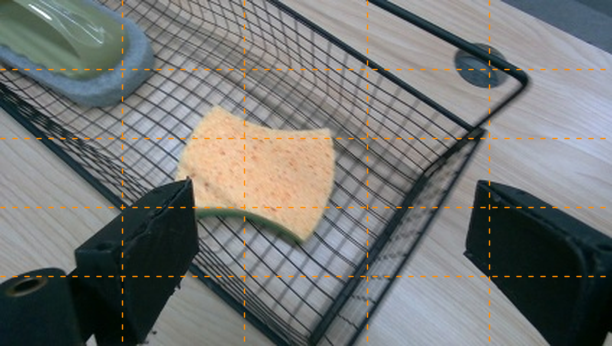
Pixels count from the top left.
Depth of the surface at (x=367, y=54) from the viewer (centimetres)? 27.4 centimetres
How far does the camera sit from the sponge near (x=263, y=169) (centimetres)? 20.2 centimetres
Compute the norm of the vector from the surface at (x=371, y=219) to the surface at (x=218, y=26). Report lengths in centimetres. 21.1 centimetres
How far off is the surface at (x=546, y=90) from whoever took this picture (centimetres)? 26.7 centimetres
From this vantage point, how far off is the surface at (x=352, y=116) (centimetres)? 25.0 centimetres
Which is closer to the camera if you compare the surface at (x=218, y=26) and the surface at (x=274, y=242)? the surface at (x=274, y=242)
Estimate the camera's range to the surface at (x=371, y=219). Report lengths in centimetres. 22.1 centimetres
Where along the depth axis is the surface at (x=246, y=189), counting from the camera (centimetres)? 19.7 centimetres
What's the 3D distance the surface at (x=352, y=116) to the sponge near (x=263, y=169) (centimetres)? 9.1 centimetres
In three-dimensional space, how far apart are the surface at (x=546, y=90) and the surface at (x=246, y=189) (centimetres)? 26.6 centimetres
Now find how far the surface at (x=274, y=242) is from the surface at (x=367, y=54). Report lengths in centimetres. 17.9 centimetres
